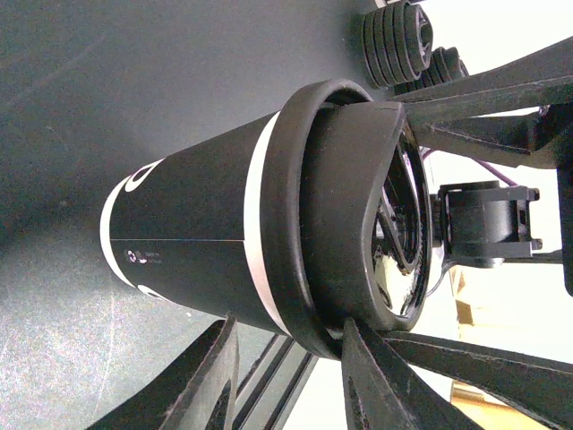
The camera sees the black plastic lid near (x=349, y=206) at a depth of 0.080 metres.
Of the pair pixel (x=452, y=224) and pixel (x=489, y=87), the one farther out is pixel (x=452, y=224).
From where the picture was taken, the takeout coffee near (x=187, y=233) is about 0.103 metres away.
Of the pair pixel (x=485, y=116) and pixel (x=339, y=326), the one farther out is pixel (x=485, y=116).
